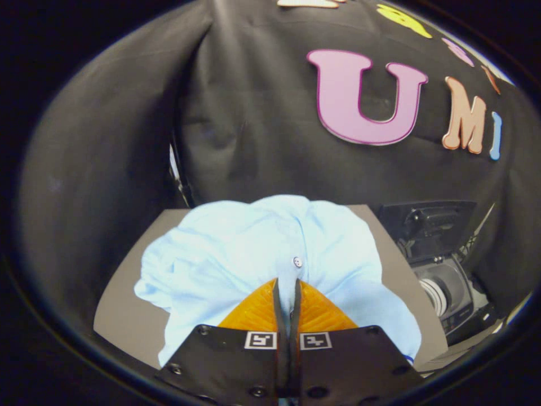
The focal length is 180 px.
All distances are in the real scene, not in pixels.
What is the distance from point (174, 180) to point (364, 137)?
18.47 inches

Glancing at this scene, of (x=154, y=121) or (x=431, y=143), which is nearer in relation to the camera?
(x=154, y=121)

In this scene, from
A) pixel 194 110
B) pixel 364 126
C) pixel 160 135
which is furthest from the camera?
pixel 364 126

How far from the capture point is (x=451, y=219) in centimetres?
26.3

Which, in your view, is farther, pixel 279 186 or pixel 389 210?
pixel 279 186

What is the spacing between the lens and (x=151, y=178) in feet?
0.882

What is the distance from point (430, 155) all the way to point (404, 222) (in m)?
0.290

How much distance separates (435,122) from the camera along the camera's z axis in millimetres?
301

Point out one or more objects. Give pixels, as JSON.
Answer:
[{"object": "small grey washing machine", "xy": [456, 287]}, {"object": "crumpled light blue shirt", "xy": [245, 254]}]

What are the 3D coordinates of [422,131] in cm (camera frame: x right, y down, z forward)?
(39.3, -23.1, 33.0)

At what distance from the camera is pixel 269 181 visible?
487 millimetres

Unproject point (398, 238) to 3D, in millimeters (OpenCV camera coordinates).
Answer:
(264, 83, 312)

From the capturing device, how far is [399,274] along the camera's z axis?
150 millimetres

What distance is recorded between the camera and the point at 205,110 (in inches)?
13.06

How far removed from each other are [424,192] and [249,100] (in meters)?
0.584

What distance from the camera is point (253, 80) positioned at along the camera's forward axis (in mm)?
319

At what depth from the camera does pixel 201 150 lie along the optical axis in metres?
0.392

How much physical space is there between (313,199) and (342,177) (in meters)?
0.108
